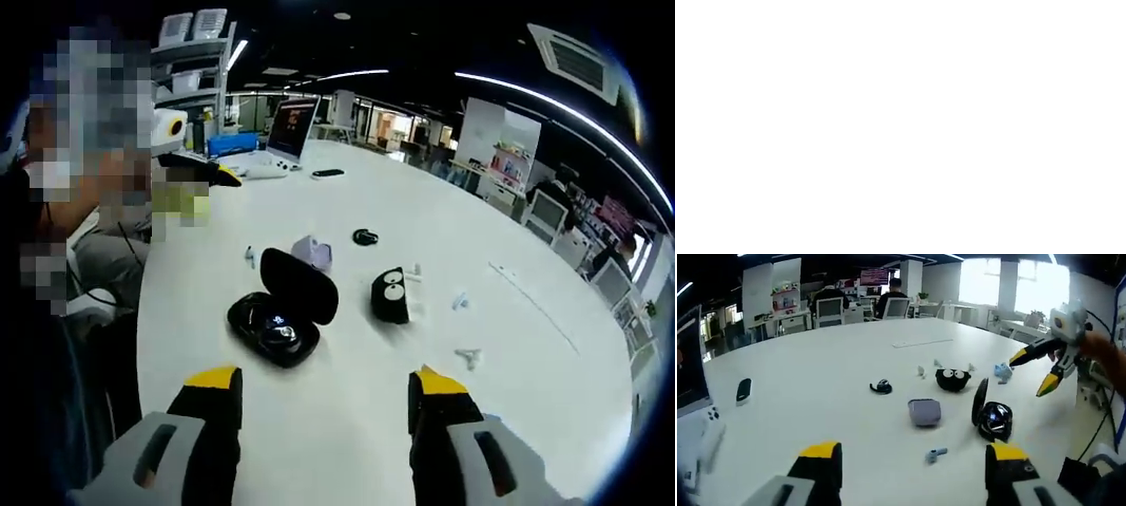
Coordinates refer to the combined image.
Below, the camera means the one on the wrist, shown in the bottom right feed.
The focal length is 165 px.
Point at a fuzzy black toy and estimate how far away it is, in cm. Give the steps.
Position in the image: (952, 378)
Endpoints: (935, 376), (966, 382)
Size in the image = √((966 − 935)² + (382 − 376)²) = 32 px
True size ≈ 6.7 cm
Distance from the camera = focal length × true size ÷ size in the image = 165 × 6.7 ÷ 32 = 34.5 cm
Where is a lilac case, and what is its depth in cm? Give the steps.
Position in the image: (924, 411)
Endpoints: (910, 413), (941, 413)
Size in the image = 941 − 910 = 31 px
True size ≈ 4.7 cm
Distance from the camera = focal length × true size ÷ size in the image = 165 × 4.7 ÷ 31 = 25.0 cm
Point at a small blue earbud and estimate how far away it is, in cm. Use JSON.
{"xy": [935, 455], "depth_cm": 18.1}
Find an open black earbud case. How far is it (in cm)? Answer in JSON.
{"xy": [993, 417], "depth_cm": 23.3}
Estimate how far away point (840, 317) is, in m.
2.375
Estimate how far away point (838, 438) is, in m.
0.204
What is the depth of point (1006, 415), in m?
0.236
